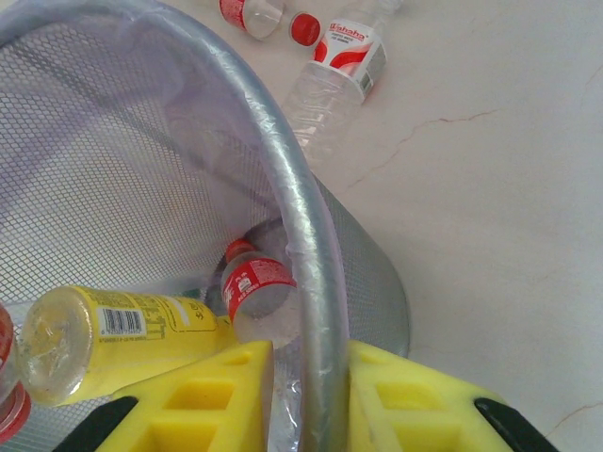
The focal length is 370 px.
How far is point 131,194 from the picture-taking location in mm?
256

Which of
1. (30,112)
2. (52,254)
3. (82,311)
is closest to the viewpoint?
(30,112)

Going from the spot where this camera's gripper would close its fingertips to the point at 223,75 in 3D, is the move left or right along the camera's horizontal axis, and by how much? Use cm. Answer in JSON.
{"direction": "left", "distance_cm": 2.1}

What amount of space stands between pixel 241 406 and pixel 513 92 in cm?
36.6

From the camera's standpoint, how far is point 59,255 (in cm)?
24.6

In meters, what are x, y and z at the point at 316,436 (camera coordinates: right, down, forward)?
(0.003, 0.042, 0.073)

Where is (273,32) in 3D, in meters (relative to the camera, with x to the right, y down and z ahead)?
(-0.032, -0.241, 0.457)

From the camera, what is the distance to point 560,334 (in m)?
0.279

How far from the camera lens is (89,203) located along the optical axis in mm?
243

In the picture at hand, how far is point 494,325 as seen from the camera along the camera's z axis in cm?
29.8

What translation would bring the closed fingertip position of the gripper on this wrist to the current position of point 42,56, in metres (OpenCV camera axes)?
(-0.112, -0.107, 0.064)

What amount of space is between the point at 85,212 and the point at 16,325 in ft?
0.266

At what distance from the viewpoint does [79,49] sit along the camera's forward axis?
6.08 inches

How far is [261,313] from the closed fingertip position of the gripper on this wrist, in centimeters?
20.0

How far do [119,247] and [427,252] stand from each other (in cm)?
25.4

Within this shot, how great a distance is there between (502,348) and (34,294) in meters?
0.344

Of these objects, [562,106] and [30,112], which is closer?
[30,112]

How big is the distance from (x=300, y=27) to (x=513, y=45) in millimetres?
208

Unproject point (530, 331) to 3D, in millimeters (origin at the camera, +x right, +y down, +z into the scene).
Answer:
(181, 83, 287)

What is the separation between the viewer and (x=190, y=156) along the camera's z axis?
0.816 ft

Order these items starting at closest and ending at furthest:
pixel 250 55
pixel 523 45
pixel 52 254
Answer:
pixel 52 254 < pixel 523 45 < pixel 250 55

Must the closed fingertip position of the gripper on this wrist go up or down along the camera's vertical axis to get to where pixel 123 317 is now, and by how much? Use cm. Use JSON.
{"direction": "down", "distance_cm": 2.2}

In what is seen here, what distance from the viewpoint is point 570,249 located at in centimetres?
28.8

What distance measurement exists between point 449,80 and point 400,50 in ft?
0.210

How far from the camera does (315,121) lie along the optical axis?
0.348m

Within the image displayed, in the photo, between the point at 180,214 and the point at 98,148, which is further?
the point at 180,214
